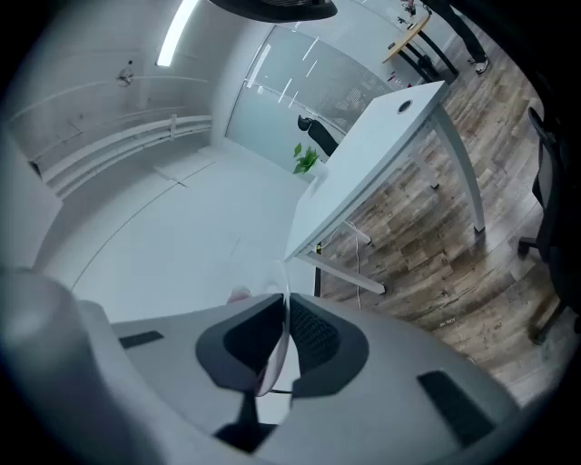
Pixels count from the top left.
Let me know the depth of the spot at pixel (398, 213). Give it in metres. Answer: 1.002 m or so.
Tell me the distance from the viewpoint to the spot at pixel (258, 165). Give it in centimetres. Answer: I'd estimate 255.5 cm.
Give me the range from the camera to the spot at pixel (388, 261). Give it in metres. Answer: I'd estimate 0.920 m.
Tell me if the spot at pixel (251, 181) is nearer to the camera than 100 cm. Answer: No.
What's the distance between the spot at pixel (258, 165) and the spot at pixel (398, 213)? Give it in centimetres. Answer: The distance is about 247.2 cm.
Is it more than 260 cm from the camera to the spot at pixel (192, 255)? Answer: No.
